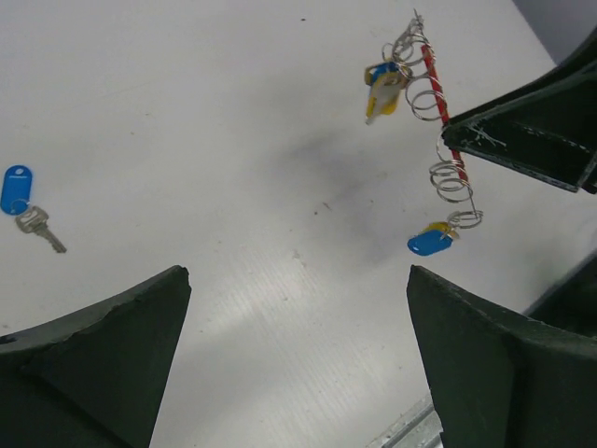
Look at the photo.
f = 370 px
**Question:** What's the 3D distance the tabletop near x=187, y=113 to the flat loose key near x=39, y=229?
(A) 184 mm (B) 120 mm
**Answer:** A

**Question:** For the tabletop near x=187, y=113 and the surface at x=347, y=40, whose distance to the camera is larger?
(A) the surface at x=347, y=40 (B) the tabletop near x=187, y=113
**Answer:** A

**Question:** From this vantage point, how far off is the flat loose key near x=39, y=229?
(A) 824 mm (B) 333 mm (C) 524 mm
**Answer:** B

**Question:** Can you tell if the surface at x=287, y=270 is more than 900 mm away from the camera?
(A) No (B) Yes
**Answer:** A

